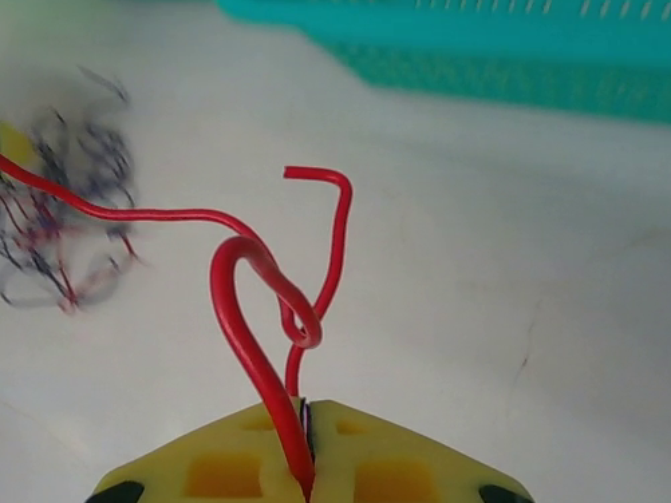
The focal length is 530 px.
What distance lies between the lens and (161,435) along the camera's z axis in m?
0.280

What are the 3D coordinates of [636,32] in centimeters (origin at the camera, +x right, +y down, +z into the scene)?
(8.5, -6.2, 15.2)

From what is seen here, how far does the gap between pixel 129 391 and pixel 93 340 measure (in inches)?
1.76

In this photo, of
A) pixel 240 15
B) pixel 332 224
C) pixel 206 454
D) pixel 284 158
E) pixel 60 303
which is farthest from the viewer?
pixel 60 303

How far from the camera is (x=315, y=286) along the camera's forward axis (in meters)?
0.276

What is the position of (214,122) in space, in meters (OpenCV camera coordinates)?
(-0.079, -0.084, 0.337)

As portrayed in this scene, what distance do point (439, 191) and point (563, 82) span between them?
0.077m

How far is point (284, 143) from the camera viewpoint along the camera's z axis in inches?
12.29

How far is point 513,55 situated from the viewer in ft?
0.553

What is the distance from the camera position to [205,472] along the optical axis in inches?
2.75

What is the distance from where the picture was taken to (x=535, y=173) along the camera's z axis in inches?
10.10

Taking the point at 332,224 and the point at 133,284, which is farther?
the point at 133,284

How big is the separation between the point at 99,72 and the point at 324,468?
410mm

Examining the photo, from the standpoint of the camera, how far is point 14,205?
14.97 inches

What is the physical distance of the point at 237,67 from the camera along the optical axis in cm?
34.5

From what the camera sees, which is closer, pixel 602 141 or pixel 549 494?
pixel 549 494

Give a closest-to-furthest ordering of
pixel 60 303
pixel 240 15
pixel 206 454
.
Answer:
pixel 206 454
pixel 240 15
pixel 60 303

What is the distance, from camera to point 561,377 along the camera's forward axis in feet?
0.743

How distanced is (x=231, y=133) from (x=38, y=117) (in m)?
0.190

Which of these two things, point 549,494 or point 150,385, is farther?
point 150,385

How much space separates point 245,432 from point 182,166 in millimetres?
284

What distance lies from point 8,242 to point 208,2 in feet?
0.754

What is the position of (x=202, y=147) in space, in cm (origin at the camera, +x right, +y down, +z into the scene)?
(-8.6, -6.7, 33.4)
